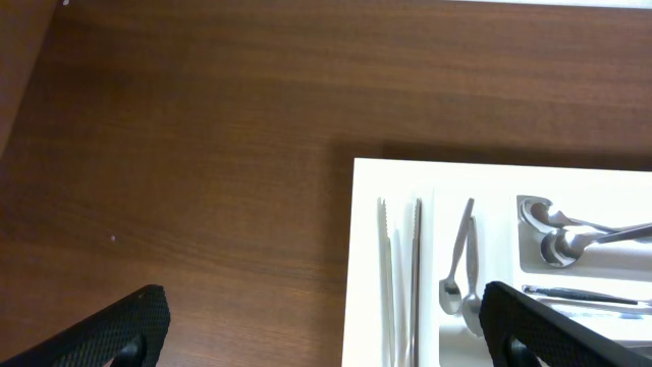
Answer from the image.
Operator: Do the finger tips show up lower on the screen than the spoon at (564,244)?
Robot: yes
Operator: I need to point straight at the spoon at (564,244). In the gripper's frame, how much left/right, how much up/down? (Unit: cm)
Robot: 27.0 centimeters to the right and 15.3 centimeters down
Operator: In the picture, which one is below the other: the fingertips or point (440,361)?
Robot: point (440,361)
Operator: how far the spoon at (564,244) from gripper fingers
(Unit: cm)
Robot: approximately 38.9 centimeters
